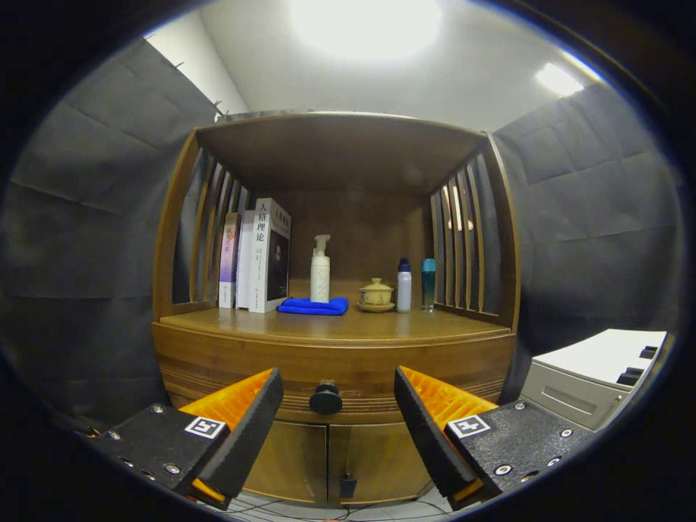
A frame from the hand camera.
How far does the point at (214, 257) sit from the white pump bottle located at (320, 271)?
[1] 0.237 m
[2] 0.432 m
Answer: [1] 0.237 m
distance from the folded blue cloth located at (314, 306) to the round dark knob located at (325, 397)?
[1] 0.526 m
[2] 0.272 m
Answer: [2] 0.272 m
What's the depth to the round dark knob located at (325, 397)?
[1] 0.452 m
[2] 0.989 m
[3] 0.094 m
[4] 0.206 m
Answer: [4] 0.206 m
camera to the small lidded cup located at (377, 295) distance pls
[1] 0.237 m
[2] 0.509 m
Answer: [2] 0.509 m
How far away from the viewer does the white pump bottle located at (320, 271) sit?
[1] 0.526 m
[2] 0.370 m
Answer: [1] 0.526 m
The folded blue cloth located at (314, 306) or the countertop located at (338, 326): which one is farther away from the camera?
[1] the countertop
[2] the folded blue cloth
Answer: [2] the folded blue cloth
Is the point at (214, 257) in front of the point at (324, 230), as seen from the camera?
[1] No
[2] Yes
Answer: [2] Yes
What depth would a depth sensor at the camera report for the point at (383, 231)?
[1] 2.370 m
[2] 0.652 m
[3] 1.243 m
Answer: [2] 0.652 m
